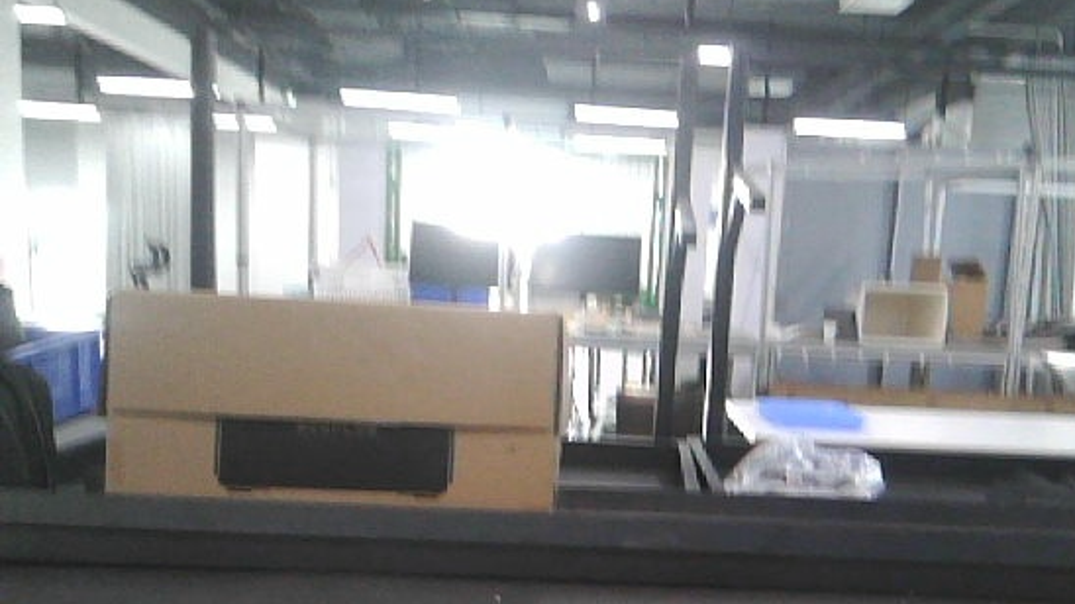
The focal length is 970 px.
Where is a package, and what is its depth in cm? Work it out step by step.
Pixel: (242, 395)
Edge pixels: (109, 391), (564, 411)
Span in the image = √((564 − 109)² + (411 − 391)²) = 455 px
True span ≈ 47.2 cm
Distance from the camera = focal length × true span / span in the image = 970 × 47.2 / 455 = 100.6 cm
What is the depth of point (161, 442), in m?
1.033
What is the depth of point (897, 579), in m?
1.066
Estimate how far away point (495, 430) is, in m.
1.052
